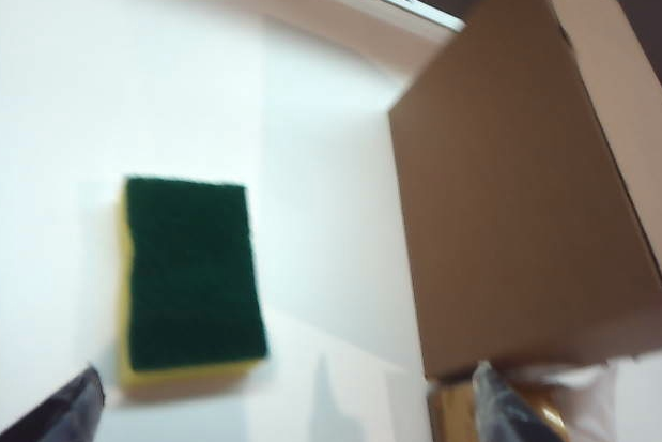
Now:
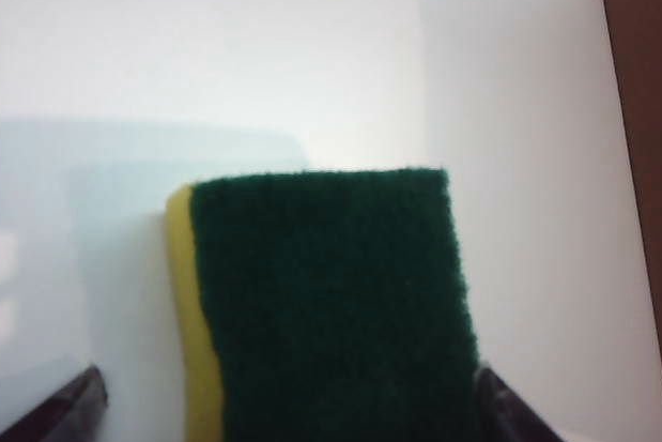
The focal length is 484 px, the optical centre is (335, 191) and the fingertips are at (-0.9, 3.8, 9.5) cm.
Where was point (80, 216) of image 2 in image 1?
[81, 201]
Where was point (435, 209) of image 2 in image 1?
[240, 201]
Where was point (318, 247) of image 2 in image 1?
[180, 209]
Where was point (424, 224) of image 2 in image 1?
[233, 207]
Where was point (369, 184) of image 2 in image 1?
[207, 187]
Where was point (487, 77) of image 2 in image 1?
[303, 160]
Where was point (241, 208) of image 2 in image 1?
[146, 188]
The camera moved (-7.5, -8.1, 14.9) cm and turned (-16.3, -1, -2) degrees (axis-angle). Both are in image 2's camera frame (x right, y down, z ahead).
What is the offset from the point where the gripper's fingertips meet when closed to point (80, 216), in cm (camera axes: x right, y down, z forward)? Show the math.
In image 1: (81, 201)
Lens distortion: small
Corrected for the turn = (81, 201) rotated by (16.3, 1, 2) degrees = (85, 52)
Shift in y = 52 - 216 = -164 px
Pixels from centre = 52 - 191 = -139 px
Depth = (focal length * move down - pixels from centre * move ahead) / shift = (484 * (-8.1) - (-139) * 14.9) / (-164) = (-3920.4 - (-2071.1)) / (-164) = -1849.3 / (-164) = 11.3 cm
Right of the camera = (x - centre x) * depth / focal length = (80 - 335) * 11.3 / 484 = -6.0 cm
Down from the camera = (y - centre y) * depth / focal length = (216 - 191) * 11.3 / 484 = 0.6 cm
Offset = (right, down, depth) - fingertips = (-6.0, 0.6, 11.3) - (-0.9, 3.8, 9.5) = (-5.1, -3.2, 1.8) cm
If I closed now, would that point be between the fingertips? no
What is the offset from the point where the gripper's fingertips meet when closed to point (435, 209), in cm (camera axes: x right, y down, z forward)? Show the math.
In image 1: (240, 201)
Lens distortion: small
Corrected for the turn = (240, 201) rotated by (16.3, 1, 2) degrees = (248, 57)
Shift in x = 248 - 435 = -187 px
Pixels from centre = 248 - 335 = -87 px
Depth = (focal length * move right - pixels from centre * move ahead) / shift = (484 * (-7.5) - (-87) * 14.9) / (-187) = (-3630 - (-1296.3)) / (-187) = -2333.7 / (-187) = 12.5 cm
Right of the camera = (x - centre x) * depth / focal length = (435 - 335) * 12.5 / 484 = 2.6 cm
Down from the camera = (y - centre y) * depth / focal length = (209 - 191) * 12.5 / 484 = 0.5 cm
Offset = (right, down, depth) - fingertips = (2.6, 0.5, 12.5) - (-0.9, 3.8, 9.5) = (3.5, -3.3, 3.0) cm
If I closed now, would that point be between the fingertips? no
